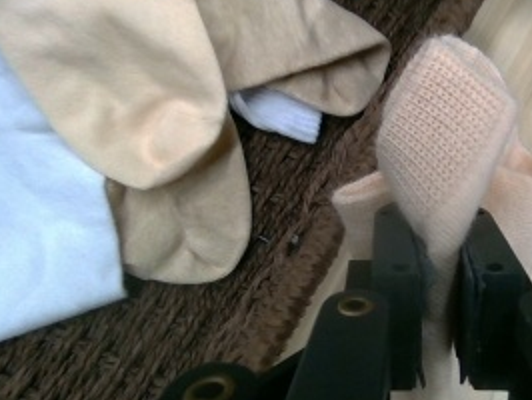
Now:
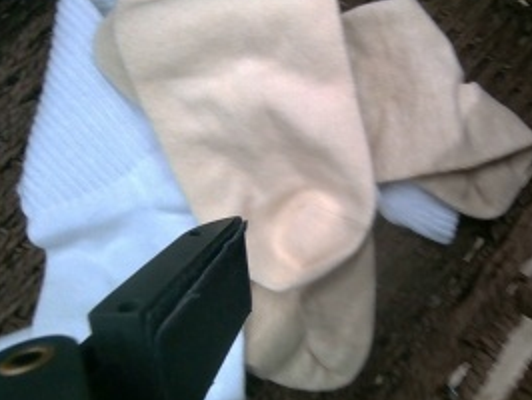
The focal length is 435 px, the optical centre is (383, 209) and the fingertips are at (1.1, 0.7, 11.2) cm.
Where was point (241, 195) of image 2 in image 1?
[99, 106]
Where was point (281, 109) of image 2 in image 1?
[119, 14]
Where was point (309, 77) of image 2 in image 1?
out of view
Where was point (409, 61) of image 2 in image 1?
out of view
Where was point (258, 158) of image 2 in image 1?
[109, 68]
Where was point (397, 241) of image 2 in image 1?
[268, 147]
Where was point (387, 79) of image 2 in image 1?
out of view
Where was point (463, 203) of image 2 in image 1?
[322, 102]
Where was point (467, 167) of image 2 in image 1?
[316, 64]
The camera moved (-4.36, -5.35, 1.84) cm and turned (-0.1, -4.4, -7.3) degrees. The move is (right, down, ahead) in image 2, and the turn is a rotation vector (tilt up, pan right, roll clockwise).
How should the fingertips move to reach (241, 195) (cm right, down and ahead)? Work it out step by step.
In image 1: (99, 106)
Lens distortion: small
Corrected for the turn = (99, 106) rotated by (0.1, 4.4, 7.3) degrees = (159, 78)
Shift in y = 78 - 195 = -117 px
Pixels from centre = 78 - 209 = -131 px
Depth = (focal length * move down - pixels from centre * move ahead) / shift = (435 * (-5.35) - (-131) * 1.84) / (-117) = (-2327.25 - (-241.04)) / (-117) = -2086.21 / (-117) = 17.8 cm
Right of the camera = (x - centre x) * depth / focal length = (241 - 383) * 17.8 / 435 = -5.8 cm
Down from the camera = (y - centre y) * depth / focal length = (195 - 209) * 17.8 / 435 = -0.6 cm
From the fingertips = (right, down, depth) - fingertips = (-5.8, -0.6, 17.8) - (1.1, 0.7, 11.2) = (-6.9, -1.3, 6.6) cm
Between the fingers? no
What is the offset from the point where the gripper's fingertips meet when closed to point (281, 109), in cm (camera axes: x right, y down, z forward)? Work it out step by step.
In image 1: (119, 14)
Lens distortion: small
Corrected for the turn = (119, 14) rotated by (0.1, 4.4, 7.3) degrees = (188, -8)
Shift in y = -8 - 109 = -117 px
Pixels from centre = -8 - 209 = -217 px
Depth = (focal length * move down - pixels from centre * move ahead) / shift = (435 * (-5.35) - (-217) * 1.84) / (-117) = (-2327.25 - (-399.28)) / (-117) = -1927.97 / (-117) = 16.5 cm
Right of the camera = (x - centre x) * depth / focal length = (281 - 383) * 16.5 / 435 = -3.9 cm
Down from the camera = (y - centre y) * depth / focal length = (109 - 209) * 16.5 / 435 = -3.8 cm
From the fingertips = (right, down, depth) - fingertips = (-3.9, -3.8, 16.5) - (1.1, 0.7, 11.2) = (-5.0, -4.5, 5.3) cm
Between the fingers? no
